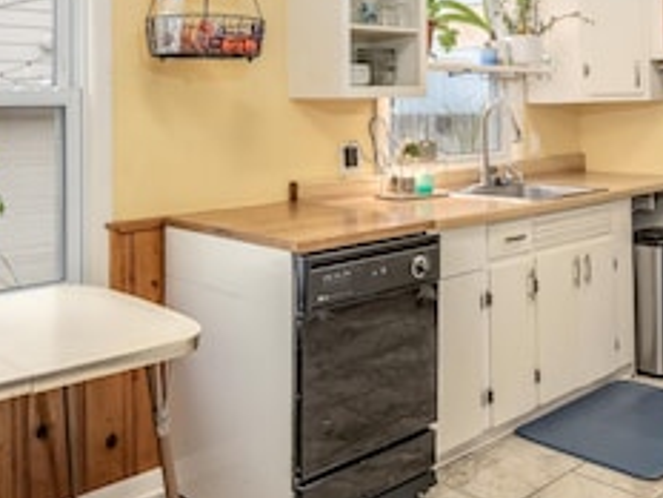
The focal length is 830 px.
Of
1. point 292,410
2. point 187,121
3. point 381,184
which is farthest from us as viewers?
point 381,184

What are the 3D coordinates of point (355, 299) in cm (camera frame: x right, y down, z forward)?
(7, 14, 262)

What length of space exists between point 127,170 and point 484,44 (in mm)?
2052

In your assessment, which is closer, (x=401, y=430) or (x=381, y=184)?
(x=401, y=430)

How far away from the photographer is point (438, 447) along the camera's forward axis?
123 inches

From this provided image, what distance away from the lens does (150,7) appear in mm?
2847

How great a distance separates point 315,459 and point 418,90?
5.10 ft

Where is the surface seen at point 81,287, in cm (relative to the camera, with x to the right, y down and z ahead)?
(-79, 11, 270)

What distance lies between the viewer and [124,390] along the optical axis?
2981 mm

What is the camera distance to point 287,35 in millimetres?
3261

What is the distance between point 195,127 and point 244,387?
0.96m

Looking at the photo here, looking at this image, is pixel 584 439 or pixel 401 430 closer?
pixel 401 430

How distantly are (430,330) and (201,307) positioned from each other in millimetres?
773

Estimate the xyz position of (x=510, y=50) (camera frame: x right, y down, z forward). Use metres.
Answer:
(0.89, -0.99, 4.03)

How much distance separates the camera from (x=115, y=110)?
2807mm

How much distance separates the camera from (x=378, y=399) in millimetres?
2755

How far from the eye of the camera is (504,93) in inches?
173

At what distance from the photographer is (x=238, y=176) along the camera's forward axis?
3.20 m

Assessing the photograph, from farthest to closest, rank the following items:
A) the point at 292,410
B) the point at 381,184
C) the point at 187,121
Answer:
1. the point at 381,184
2. the point at 187,121
3. the point at 292,410

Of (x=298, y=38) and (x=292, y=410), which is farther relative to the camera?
(x=298, y=38)

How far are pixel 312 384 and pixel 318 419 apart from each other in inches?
4.3

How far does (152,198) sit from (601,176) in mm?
2662

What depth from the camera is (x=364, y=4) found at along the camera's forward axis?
3329 mm
